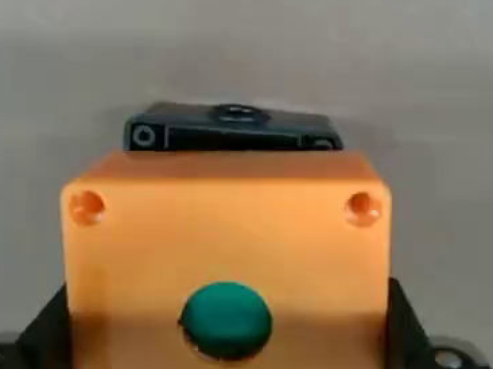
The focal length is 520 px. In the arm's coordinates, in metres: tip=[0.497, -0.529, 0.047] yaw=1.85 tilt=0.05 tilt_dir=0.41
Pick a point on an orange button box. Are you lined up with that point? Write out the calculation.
Orange button box: pixel (226, 248)
Spot straight below the gripper: (237, 290)
Offset right in the image ≈ 0.000 m
Offset up in the image ≈ 0.026 m
Image right, in the arm's axes = (cos(yaw), sin(yaw)) = (cos(1.85), sin(1.85)) = (-0.276, 0.961)
Image up, in the arm's axes = (-sin(yaw), cos(yaw)) = (-0.961, -0.276)
Move = offset right · image right + offset up · image up = 0.000 · (-0.276, 0.961) + 0.026 · (-0.961, -0.276) = (-0.025, -0.007) m
Goal = tip + move = (0.497, -0.529) + (-0.025, -0.007) = (0.472, -0.536) m
Distance to move = √((-0.025)² + (-0.007)²) = 0.026 m
Lined up (within 0.02 m)? 0.026 ≥ 0.02, so no
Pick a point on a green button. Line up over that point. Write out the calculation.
Green button: pixel (226, 317)
Spot straight below the gripper: (237, 290)
Offset right in the image ≈ -0.001 m
Offset up in the image ≈ 0.009 m, after correcting for the viewing angle (in raw pixels, the point is below the landing spot)
Image right, in the arm's axes = (cos(yaw), sin(yaw)) = (cos(1.85), sin(1.85)) = (-0.276, 0.961)
Image up, in the arm's axes = (-sin(yaw), cos(yaw)) = (-0.961, -0.276)
Move = offset right · image right + offset up · image up = -0.001 · (-0.276, 0.961) + 0.009 · (-0.961, -0.276) = (-0.008, -0.003) m
Goal = tip + move = (0.497, -0.529) + (-0.008, -0.003) = (0.489, -0.532) m
Distance to move = √((-0.008)² + (-0.003)²) = 0.009 m
Lined up to begin with (within 0.02 m)? 0.009 < 0.02, so yes
